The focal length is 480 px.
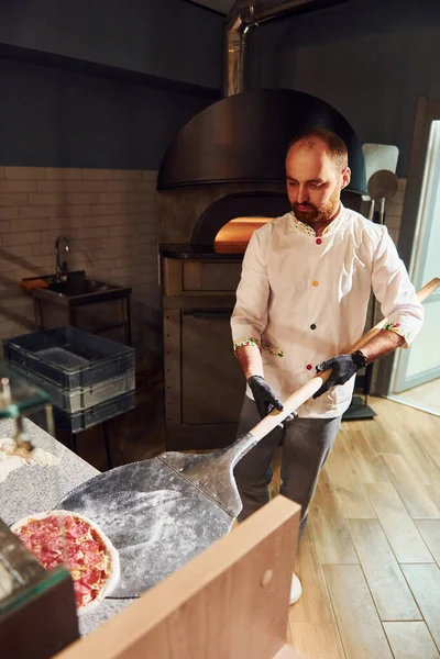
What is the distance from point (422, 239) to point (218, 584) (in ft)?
9.96

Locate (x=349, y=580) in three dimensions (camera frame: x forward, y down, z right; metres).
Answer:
(1.91, 1.01, 0.52)

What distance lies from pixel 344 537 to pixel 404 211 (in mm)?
2084

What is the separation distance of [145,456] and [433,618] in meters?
1.59

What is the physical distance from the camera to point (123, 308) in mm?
3555

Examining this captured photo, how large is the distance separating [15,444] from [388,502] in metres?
1.84

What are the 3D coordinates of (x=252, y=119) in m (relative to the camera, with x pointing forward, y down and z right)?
(2.27, -1.00, 0.15)

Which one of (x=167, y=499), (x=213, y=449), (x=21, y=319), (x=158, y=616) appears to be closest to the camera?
(x=158, y=616)

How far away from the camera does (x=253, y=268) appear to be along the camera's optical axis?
1.62 m

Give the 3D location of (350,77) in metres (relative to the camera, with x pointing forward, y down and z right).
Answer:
(3.18, -1.68, 0.87)

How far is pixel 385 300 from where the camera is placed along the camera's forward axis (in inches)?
62.3

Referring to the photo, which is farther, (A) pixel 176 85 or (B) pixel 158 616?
(A) pixel 176 85

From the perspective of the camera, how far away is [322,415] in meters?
1.66

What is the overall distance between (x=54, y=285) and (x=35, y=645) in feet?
10.2

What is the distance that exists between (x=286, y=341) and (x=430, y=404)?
88.4 inches

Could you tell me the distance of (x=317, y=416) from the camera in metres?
1.66

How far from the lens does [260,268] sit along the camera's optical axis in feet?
5.30

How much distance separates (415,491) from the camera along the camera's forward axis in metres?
2.46

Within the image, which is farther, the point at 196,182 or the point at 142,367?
the point at 142,367

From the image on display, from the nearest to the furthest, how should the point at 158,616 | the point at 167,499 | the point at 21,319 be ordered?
the point at 158,616 < the point at 167,499 < the point at 21,319

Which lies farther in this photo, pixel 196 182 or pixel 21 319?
pixel 21 319

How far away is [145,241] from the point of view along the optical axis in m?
4.09

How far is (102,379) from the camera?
2.01 meters
